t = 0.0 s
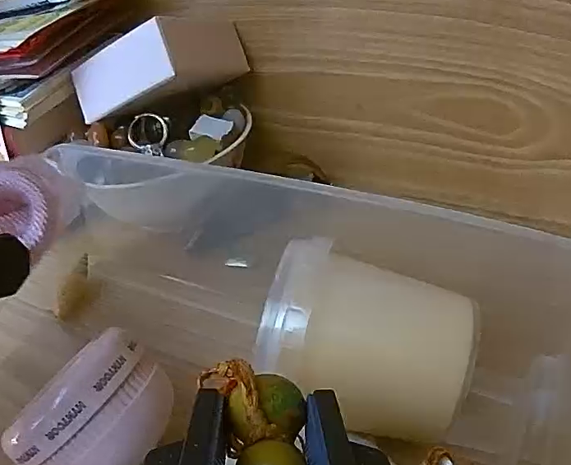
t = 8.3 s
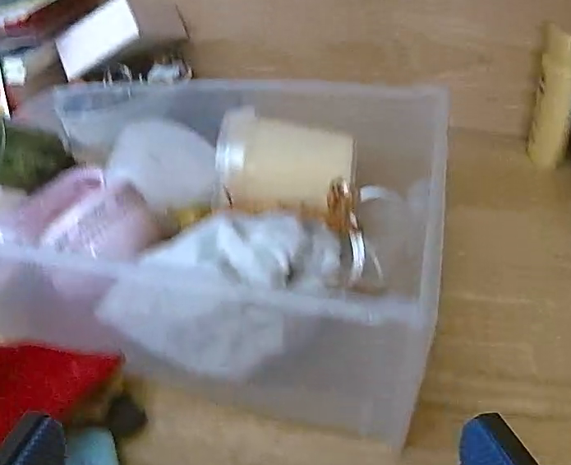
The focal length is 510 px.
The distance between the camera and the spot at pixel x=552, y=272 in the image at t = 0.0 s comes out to 15.5 centimeters.
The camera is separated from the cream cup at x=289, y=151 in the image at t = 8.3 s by 24.1 centimeters.
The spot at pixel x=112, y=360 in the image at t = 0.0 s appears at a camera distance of 14.5 centimeters.
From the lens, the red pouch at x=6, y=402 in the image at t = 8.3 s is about 16.8 centimeters away.
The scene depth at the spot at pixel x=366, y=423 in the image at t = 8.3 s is 17.5 centimeters.
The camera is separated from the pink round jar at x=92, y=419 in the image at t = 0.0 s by 13.1 centimeters.
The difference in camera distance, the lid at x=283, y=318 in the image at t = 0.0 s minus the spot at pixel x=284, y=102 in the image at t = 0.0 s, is -15.3 centimeters.
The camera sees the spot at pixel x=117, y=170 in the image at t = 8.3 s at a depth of 26.6 centimeters.
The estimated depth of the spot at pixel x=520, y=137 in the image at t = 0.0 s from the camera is 25.5 centimeters.
